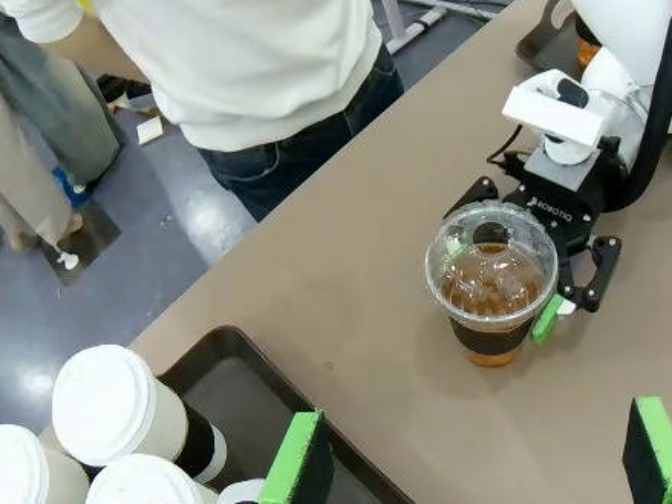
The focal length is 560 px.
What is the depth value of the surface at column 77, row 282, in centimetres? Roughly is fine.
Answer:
188
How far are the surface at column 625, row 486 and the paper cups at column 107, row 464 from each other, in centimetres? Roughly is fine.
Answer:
41
